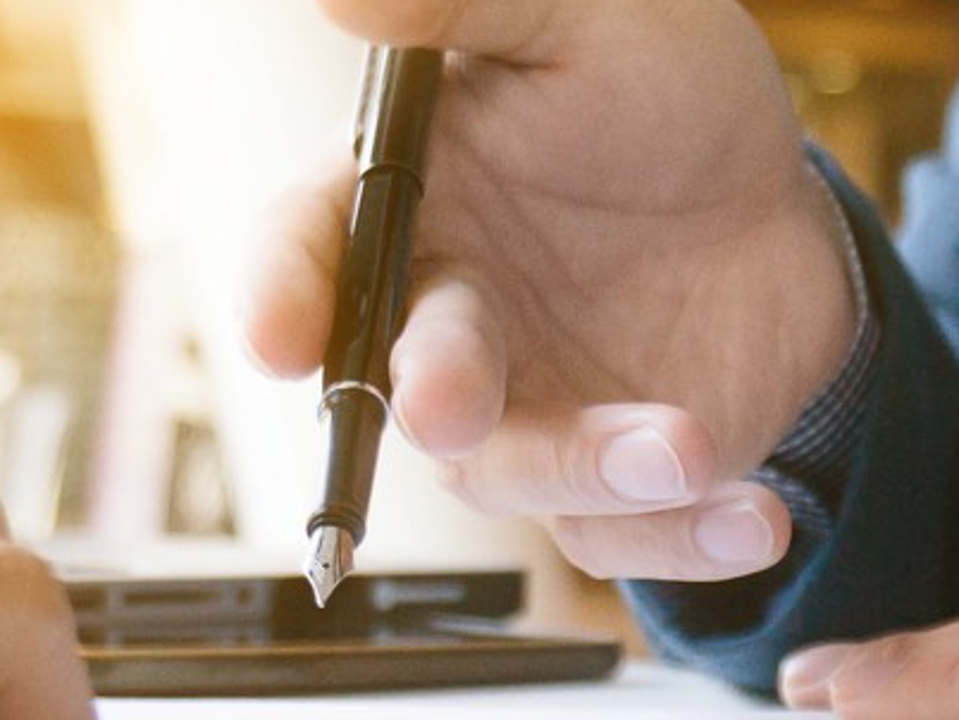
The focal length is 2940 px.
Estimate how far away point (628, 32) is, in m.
0.62
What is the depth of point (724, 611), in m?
0.70
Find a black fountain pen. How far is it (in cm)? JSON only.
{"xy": [370, 299], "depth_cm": 58.0}
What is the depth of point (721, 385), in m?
0.66
